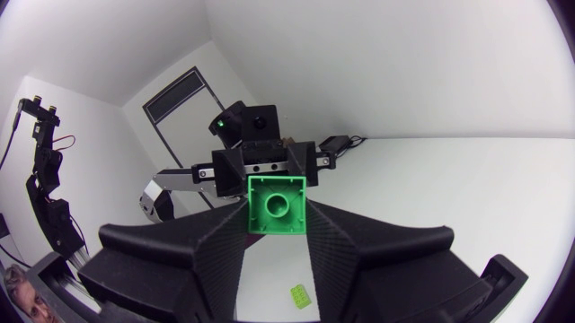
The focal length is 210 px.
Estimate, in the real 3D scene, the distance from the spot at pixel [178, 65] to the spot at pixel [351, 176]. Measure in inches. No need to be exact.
About 122 in, straight-line.

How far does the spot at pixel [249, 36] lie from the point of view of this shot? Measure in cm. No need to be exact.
It's 149 cm away.

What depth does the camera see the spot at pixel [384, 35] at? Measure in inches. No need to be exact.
Depth: 21 in.

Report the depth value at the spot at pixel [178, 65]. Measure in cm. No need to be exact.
Somewhere near 275 cm.

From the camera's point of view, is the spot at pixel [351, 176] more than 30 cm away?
Yes

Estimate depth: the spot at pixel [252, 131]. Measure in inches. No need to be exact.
Approximately 10 in.

